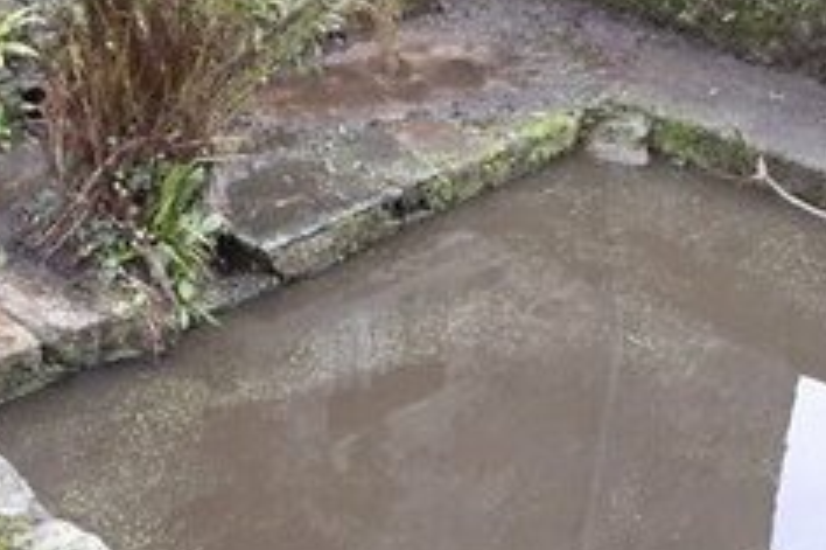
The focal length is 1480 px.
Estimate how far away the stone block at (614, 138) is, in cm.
607.8
